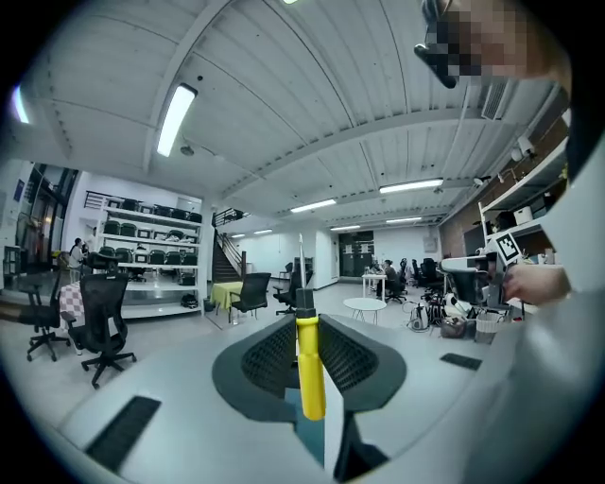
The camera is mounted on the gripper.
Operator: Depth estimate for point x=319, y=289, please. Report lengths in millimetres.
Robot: 5546 mm
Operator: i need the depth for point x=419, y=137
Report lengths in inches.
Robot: 59.4 in
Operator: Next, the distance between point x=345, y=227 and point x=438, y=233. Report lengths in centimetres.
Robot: 415.7 cm
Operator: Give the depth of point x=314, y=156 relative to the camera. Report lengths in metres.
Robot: 2.010 m
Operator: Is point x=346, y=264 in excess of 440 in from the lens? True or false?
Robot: false
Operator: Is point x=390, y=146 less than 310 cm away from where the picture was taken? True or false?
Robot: true
